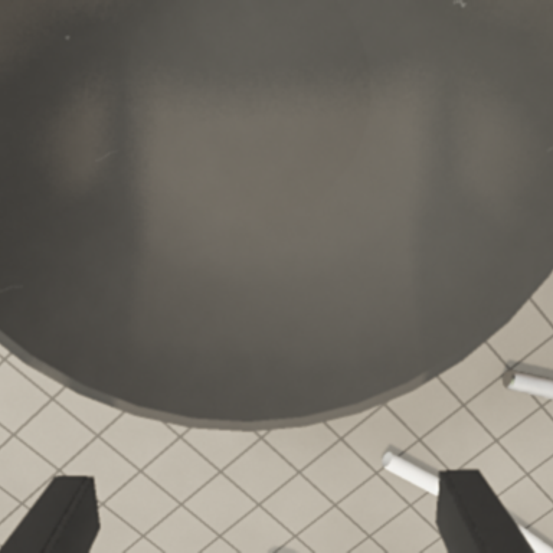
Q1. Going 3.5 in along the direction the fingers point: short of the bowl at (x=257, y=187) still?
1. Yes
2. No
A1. 2

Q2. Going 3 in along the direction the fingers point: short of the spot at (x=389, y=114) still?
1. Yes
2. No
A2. 2

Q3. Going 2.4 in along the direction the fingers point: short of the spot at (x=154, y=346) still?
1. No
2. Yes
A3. 1

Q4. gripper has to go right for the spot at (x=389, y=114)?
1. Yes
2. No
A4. 1

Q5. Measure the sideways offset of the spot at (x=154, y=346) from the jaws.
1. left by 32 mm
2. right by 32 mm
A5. 1

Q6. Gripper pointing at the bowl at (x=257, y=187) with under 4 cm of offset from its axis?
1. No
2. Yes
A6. 1

